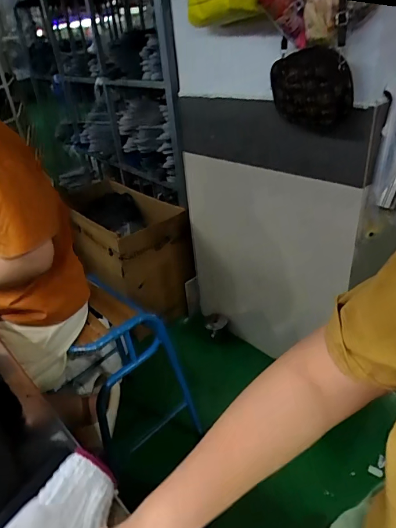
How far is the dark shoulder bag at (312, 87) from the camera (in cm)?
85.9
